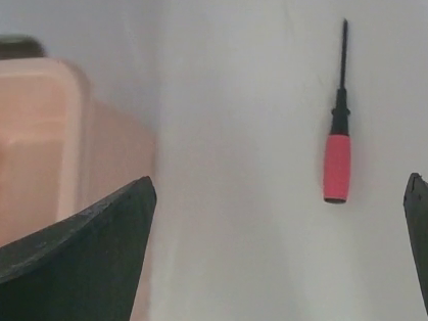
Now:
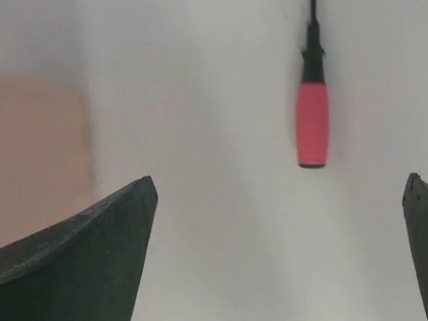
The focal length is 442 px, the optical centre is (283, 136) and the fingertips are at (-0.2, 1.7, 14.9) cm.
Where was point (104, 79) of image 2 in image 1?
[174, 124]
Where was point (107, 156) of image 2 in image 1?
[168, 187]
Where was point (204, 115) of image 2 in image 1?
[249, 157]
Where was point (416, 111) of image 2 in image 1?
[423, 163]
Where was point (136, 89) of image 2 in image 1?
[197, 133]
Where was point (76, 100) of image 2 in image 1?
[150, 139]
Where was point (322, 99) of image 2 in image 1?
[346, 147]
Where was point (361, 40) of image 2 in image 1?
[379, 104]
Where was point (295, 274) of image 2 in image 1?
[314, 300]
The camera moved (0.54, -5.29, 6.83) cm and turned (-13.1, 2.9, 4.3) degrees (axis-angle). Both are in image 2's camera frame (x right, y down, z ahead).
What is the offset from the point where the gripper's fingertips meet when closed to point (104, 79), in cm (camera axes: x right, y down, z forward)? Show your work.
Same point in image 1: (174, 124)
Lens distortion: small
Without the rotation = (174, 124) rotated by (13.1, -2.9, -4.3) degrees = (142, 29)
Shift in y = 29 - 79 = -50 px
Pixels from centre = 29 - 136 = -107 px
Depth = (focal length * move down - pixels from centre * move ahead) / shift = (442 * (-5.29) - (-107) * 6.83) / (-50) = (-2338.18 - (-730.81)) / (-50) = -1607.37 / (-50) = 32.1 cm
Right of the camera = (x - centre x) * depth / focal length = (104 - 283) * 32.1 / 442 = -13.0 cm
Down from the camera = (y - centre y) * depth / focal length = (79 - 136) * 32.1 / 442 = -4.1 cm
Offset = (right, down, depth) - fingertips = (-13.0, -4.1, 32.1) - (-0.2, 1.7, 14.9) = (-12.8, -5.8, 17.2) cm
If I closed now, would that point be between the fingertips? no
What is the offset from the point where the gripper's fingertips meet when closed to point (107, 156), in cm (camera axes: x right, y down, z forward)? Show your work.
Same point in image 1: (168, 187)
Lens distortion: small
Without the rotation = (168, 187) rotated by (13.1, -2.9, -4.3) degrees = (144, 95)
Shift in y = 95 - 156 = -61 px
Pixels from centre = 95 - 136 = -41 px
Depth = (focal length * move down - pixels from centre * move ahead) / shift = (442 * (-5.29) - (-41) * 6.83) / (-61) = (-2338.18 - (-280.03)) / (-61) = -2058.15 / (-61) = 33.7 cm
Right of the camera = (x - centre x) * depth / focal length = (107 - 283) * 33.7 / 442 = -13.4 cm
Down from the camera = (y - centre y) * depth / focal length = (156 - 136) * 33.7 / 442 = 1.5 cm
Offset = (right, down, depth) - fingertips = (-13.4, 1.5, 33.7) - (-0.2, 1.7, 14.9) = (-13.2, -0.2, 18.8) cm
If I closed now, would that point be between the fingertips? no
